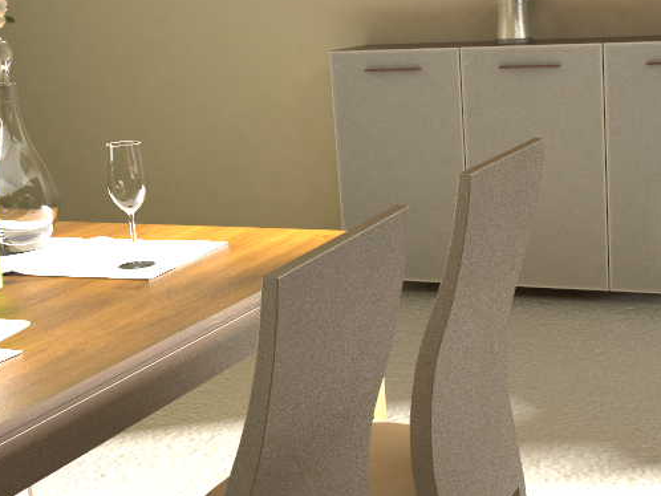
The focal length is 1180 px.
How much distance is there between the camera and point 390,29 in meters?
5.09

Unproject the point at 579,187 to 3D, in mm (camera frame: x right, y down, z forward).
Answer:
(964, -234, 4497)

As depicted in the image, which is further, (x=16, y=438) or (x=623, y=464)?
(x=623, y=464)

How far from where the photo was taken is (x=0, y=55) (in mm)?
2378

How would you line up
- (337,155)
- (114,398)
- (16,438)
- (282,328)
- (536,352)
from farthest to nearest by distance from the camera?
(337,155) → (536,352) → (114,398) → (16,438) → (282,328)

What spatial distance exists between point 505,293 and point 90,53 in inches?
167

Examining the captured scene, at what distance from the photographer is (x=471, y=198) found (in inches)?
66.1

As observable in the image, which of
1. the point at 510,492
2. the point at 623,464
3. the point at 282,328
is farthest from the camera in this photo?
the point at 623,464

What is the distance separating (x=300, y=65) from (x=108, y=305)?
136 inches

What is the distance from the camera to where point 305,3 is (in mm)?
5242

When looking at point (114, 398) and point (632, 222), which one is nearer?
point (114, 398)

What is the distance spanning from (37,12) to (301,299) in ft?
16.7

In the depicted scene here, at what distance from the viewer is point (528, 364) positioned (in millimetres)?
3928

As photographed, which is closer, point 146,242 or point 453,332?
point 453,332

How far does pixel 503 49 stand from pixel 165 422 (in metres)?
1.94

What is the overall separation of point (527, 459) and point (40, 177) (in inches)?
59.7

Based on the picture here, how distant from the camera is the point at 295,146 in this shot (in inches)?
214

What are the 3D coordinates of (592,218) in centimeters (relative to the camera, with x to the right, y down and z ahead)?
(102, -12, 450)

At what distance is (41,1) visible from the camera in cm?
591

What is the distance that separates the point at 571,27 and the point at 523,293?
3.64 feet

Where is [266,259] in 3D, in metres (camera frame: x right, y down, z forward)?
(-0.12, 0.02, 2.24)

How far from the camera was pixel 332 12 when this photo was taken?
519 cm

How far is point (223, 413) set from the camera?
3.73 meters
